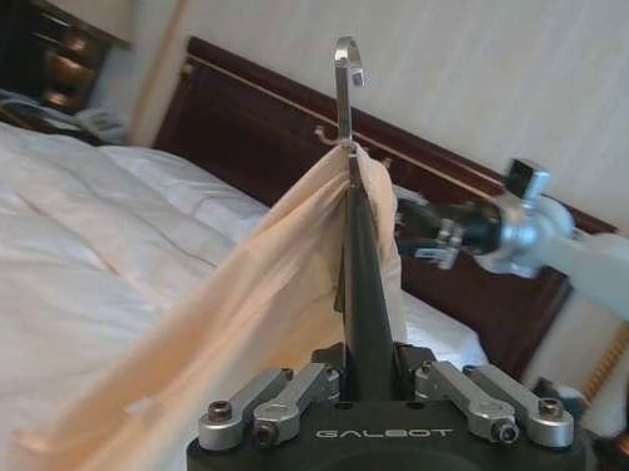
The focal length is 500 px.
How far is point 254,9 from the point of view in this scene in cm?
225.1

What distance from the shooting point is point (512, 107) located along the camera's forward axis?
1.73 m

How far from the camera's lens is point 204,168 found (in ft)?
7.52

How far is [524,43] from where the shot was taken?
1721mm

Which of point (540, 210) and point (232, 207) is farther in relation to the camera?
point (232, 207)

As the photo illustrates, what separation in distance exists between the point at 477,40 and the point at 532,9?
8.21 inches

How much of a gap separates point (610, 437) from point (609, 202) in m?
0.73

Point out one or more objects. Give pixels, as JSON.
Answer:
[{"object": "curved silver hook", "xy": [348, 127]}]

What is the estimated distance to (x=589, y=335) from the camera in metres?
1.58

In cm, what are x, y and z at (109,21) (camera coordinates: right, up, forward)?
(-93.4, 97.7, 232.5)

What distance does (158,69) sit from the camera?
2.49 meters

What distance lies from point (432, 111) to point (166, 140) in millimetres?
1266

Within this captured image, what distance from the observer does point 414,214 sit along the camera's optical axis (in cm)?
55.4

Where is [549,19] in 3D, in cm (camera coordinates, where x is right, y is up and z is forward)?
(82.0, 75.5, 168.6)

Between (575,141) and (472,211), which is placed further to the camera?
(575,141)

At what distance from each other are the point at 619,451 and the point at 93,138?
2.28 m

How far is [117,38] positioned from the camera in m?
2.39
